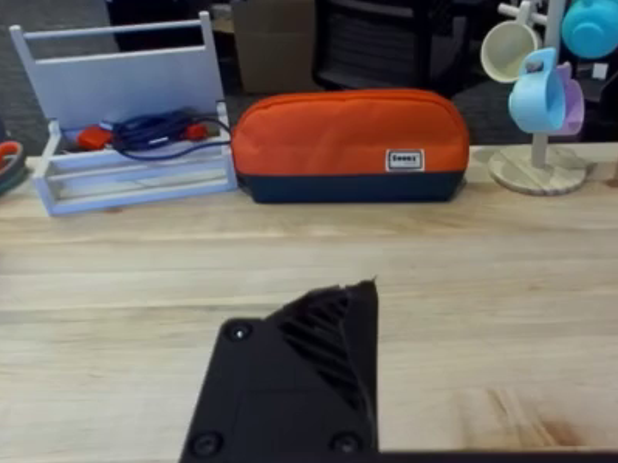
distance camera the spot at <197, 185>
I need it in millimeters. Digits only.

599

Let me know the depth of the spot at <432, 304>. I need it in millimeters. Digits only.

432

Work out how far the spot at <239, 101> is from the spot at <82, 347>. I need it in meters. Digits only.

2.800

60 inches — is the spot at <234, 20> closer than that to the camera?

No.

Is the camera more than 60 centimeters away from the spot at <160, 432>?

No.

